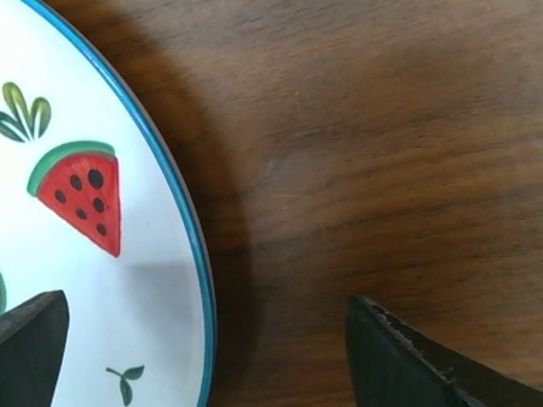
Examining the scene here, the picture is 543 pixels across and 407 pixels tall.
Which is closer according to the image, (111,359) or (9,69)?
(9,69)

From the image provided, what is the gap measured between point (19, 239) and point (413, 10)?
0.134 metres

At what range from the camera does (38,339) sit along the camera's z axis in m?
0.123

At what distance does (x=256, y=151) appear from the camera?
153 mm

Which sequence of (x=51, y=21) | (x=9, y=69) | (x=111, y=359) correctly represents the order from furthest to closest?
(x=111, y=359), (x=9, y=69), (x=51, y=21)

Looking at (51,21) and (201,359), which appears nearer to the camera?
(51,21)

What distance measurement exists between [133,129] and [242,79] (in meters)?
0.032

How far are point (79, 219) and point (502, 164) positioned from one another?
118 mm

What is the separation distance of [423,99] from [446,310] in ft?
0.189

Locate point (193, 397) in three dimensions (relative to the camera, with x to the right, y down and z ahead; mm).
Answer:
(-24, 58, 162)

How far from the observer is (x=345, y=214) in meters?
0.152

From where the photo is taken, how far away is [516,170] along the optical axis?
13.8 centimetres

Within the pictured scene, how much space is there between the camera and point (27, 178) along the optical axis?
6.46 inches

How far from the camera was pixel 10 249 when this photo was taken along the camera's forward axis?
0.572 feet

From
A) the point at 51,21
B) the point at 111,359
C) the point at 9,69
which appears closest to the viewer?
the point at 51,21

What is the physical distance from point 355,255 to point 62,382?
0.366 ft

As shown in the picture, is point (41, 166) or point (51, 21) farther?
point (41, 166)

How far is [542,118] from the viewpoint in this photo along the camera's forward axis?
0.439ft

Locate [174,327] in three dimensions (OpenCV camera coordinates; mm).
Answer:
(-29, 37, 163)

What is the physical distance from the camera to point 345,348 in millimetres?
150

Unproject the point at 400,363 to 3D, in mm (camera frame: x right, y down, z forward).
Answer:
(24, 30, 102)

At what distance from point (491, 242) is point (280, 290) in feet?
0.194

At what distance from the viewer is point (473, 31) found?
0.132 metres
